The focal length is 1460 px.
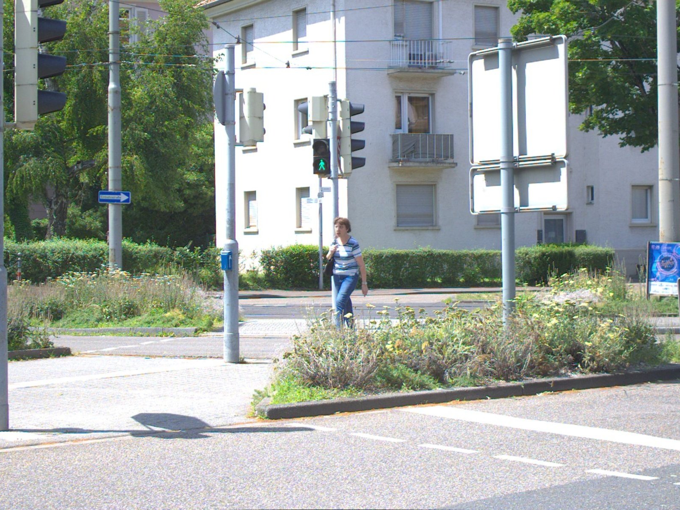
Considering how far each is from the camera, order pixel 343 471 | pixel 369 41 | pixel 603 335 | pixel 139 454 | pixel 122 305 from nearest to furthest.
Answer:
pixel 343 471
pixel 139 454
pixel 603 335
pixel 122 305
pixel 369 41

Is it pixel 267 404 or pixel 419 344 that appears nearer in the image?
pixel 267 404

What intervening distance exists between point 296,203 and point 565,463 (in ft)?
130

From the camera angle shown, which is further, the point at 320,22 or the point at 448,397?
the point at 320,22

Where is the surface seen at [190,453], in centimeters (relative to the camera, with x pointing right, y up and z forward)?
(-100, -132, 976)

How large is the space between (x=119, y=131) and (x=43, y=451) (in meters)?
32.1

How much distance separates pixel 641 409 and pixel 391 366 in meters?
2.19

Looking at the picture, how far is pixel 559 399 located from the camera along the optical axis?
43.2ft

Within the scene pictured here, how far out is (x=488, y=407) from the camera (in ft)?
40.5

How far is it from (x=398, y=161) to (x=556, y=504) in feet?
124

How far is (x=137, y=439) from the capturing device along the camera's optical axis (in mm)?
10426

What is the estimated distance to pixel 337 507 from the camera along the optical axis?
7.95 m

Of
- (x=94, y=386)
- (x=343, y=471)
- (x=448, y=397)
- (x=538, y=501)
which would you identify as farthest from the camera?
(x=94, y=386)

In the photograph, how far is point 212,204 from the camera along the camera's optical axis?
55221 mm

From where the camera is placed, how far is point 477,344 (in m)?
14.1

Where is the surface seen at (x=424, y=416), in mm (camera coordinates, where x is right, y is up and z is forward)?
(687, -1297, 11786)

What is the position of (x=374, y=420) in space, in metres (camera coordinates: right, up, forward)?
(0.27, -1.31, 11.57)

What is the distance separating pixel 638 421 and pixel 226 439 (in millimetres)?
3396

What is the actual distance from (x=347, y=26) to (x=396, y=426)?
116 ft

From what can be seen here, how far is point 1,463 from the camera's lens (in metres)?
9.29

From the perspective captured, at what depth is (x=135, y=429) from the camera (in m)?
10.9

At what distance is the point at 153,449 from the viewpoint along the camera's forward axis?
9.93m
